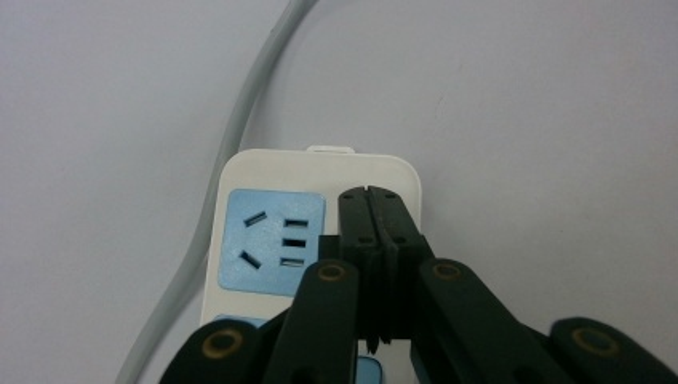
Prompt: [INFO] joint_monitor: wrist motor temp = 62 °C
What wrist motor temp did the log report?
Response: 62 °C

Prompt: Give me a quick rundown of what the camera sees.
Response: A white power strip with blue socket panels is lying on a plain pale surface, with a grey cable running along its left. A black gripper reaches in from the bottom and covers part of the strip.

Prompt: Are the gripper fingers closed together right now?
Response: Yes, the two fingertips are pressed together.

Prompt: Estimate how far from the lens the white power strip at (255, 172) is. Write numbers in words.
Response: Five inches

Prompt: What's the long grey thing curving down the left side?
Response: It's a grey cable.

